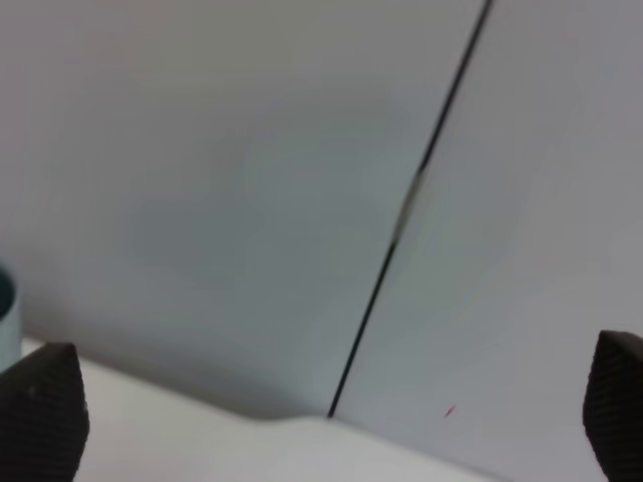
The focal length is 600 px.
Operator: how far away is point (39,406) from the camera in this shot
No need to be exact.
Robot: 10 cm
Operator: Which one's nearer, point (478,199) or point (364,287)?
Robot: point (478,199)
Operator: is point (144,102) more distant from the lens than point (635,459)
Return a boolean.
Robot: true
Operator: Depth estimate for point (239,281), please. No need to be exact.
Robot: 41 cm
